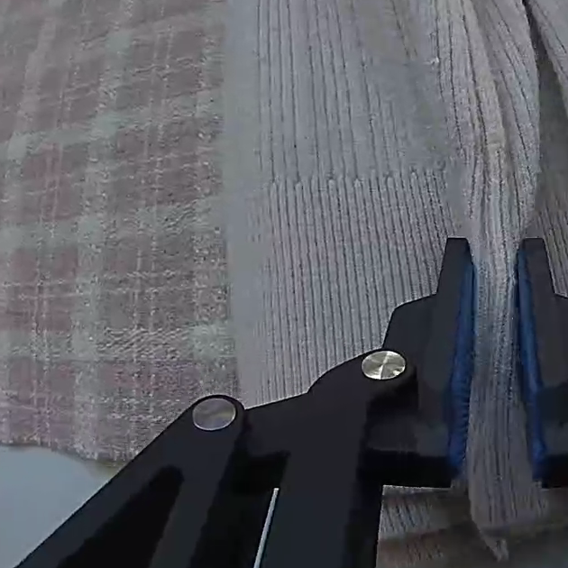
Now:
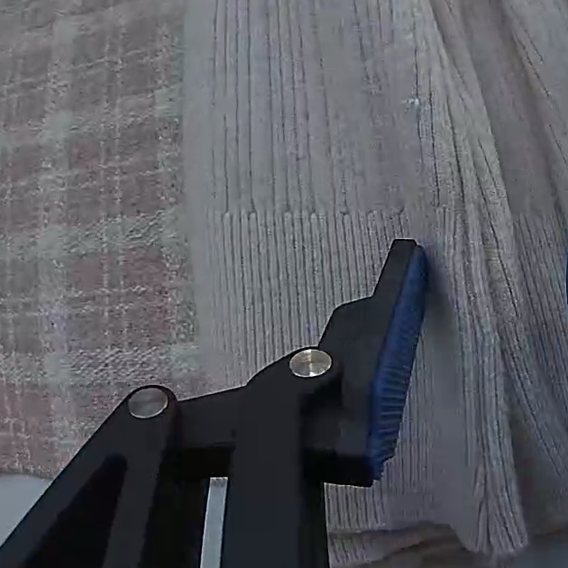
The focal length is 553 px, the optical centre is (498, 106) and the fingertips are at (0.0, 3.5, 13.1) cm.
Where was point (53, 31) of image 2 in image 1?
[107, 41]
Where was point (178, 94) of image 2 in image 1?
[219, 95]
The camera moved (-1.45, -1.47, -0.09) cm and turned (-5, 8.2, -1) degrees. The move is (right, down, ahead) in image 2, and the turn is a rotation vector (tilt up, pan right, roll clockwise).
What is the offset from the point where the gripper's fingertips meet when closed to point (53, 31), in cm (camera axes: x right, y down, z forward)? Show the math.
Same point in image 1: (107, 41)
Lens distortion: too large to triangulate
Depth by eye ≈ 14.3 cm
Right of the camera ≈ -15.3 cm
Down from the camera ≈ -2.6 cm
From the fingertips = (right, down, depth) − fingertips = (-15.3, -2.6, 14.3) − (0.0, 3.5, 13.1) = (-15.3, -6.1, 1.2) cm
Would closing now pinch that exact spot? no
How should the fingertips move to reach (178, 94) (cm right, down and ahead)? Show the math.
Same point in image 1: (219, 95)
Lens distortion: too large to triangulate
Depth by eye ≈ 14.0 cm
Right of the camera ≈ -9.2 cm
Down from the camera ≈ -0.3 cm
From the fingertips = (right, down, depth) − fingertips = (-9.2, -0.3, 14.0) − (0.0, 3.5, 13.1) = (-9.2, -3.8, 0.9) cm
Would closing now pinch that exact spot? no
